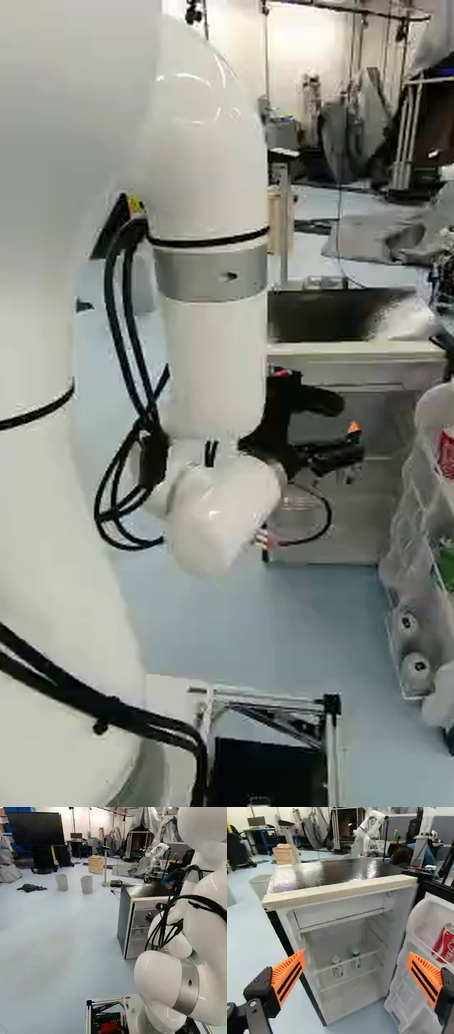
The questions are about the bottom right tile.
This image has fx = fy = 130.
Am I right that the red can near (451, 943) is closer to the camera than the surface at (273, 1005), or not? Answer: No
How far off is the surface at (294, 808) from whoever took this picture? Tell me briefly. Answer: Close to 257.0 inches.
Between the surface at (281, 899) and the surface at (403, 826), which is at greater depth? Tell me briefly. Answer: Probably the surface at (403, 826).
Where along the depth axis is the surface at (288, 884), counting from the camera? Tell me briefly. Answer: Its depth is about 15.5 inches.
From where this photo was taken, how far away is the surface at (300, 827)? Tell me briefly. Answer: 273.7 inches.
Estimate depth: the surface at (285, 940). Tell me briefly. Answer: Its depth is about 15.0 inches.
